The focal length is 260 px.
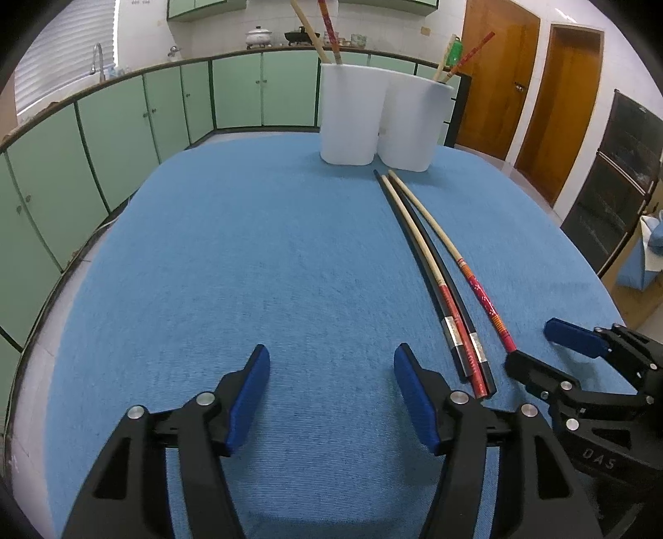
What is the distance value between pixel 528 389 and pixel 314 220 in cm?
20.4

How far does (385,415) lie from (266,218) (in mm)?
176

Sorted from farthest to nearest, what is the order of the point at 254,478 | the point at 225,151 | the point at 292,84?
1. the point at 292,84
2. the point at 225,151
3. the point at 254,478

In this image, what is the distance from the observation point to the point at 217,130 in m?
1.844

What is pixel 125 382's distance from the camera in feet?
0.351

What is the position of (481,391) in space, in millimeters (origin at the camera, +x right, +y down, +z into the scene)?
(90, 65, 122)

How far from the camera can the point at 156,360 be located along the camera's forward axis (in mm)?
121

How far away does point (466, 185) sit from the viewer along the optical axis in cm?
29.9

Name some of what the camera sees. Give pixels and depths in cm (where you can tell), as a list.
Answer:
- dark cabinet (622, 187)
- blue tablecloth (249, 270): 17.1 cm
- single red-handled wooden chopstick (477, 286): 17.5 cm
- sink tap (97, 62)

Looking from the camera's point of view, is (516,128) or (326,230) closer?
(326,230)

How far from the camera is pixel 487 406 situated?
0.386ft

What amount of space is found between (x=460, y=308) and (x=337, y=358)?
93 mm

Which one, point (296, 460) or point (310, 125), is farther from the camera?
point (310, 125)

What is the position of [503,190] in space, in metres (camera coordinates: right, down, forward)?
(0.274, -0.146, 0.317)

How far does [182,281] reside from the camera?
0.160m

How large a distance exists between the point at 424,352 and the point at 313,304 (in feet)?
0.243

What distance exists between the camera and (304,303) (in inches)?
6.20

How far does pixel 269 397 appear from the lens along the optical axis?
118 millimetres
